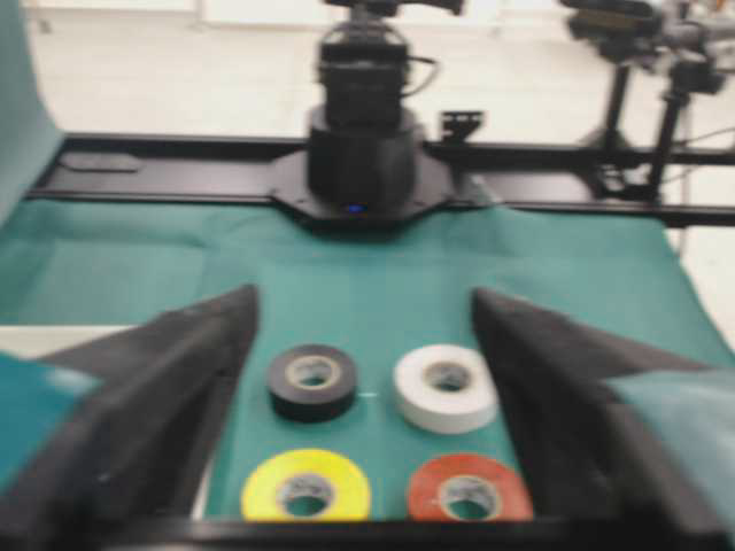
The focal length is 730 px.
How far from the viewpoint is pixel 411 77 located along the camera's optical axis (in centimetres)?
75.4

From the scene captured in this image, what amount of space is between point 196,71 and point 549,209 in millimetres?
2990

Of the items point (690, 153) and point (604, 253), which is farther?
point (690, 153)

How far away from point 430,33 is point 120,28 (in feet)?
5.725

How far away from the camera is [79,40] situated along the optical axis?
152.39 inches

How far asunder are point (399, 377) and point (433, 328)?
0.101 metres

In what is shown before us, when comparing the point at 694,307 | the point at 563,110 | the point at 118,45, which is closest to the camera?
the point at 694,307

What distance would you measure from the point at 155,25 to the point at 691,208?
3902 millimetres

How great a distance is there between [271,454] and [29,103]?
54.6 cm

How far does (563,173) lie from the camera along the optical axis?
898 mm

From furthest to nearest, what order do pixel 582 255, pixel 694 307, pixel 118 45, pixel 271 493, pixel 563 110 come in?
pixel 118 45 → pixel 563 110 → pixel 582 255 → pixel 694 307 → pixel 271 493

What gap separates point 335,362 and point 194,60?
3.368 m

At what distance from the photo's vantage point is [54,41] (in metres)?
3.859

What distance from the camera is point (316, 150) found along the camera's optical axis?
2.479 feet

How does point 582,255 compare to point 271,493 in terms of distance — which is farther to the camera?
point 582,255

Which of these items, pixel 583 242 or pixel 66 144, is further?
pixel 66 144

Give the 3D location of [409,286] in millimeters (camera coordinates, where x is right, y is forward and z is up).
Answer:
(50, 675, -14)

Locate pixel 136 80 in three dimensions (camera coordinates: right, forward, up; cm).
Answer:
(-100.6, 335.2, 87.5)

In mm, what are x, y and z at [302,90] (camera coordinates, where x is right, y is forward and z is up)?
(-237, 3302, 819)

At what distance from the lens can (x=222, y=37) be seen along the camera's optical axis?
13.068ft

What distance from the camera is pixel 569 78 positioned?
3521mm

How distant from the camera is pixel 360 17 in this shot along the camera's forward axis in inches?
28.78

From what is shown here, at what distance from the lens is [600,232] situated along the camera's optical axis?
0.773 meters
